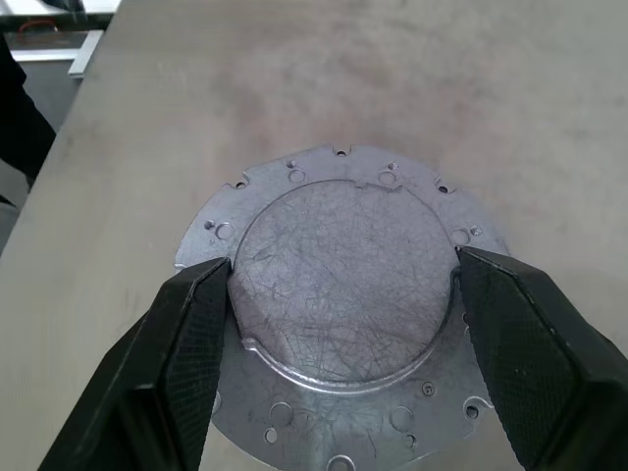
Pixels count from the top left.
**Quick one: depth of the lid seen at 342,294?
(A) 9.6 cm
(B) 4.6 cm
(C) 20.3 cm
(D) 42.7 cm**
A

**Say whether the point at 227,156 is located less than 10 cm from the camera that shot this.
(A) No
(B) Yes**
A

**Can you tell me which is farther away, the point at 293,241 or the point at 532,207?
(A) the point at 293,241
(B) the point at 532,207**
B

**What's the depth to the point at 80,151?
(A) 39.2 cm
(B) 21.0 cm**
B

**How far away does the point at 343,361 sit from the point where this was shot?
(A) 8.9 cm
(B) 14.0 cm
(C) 5.7 cm**
A

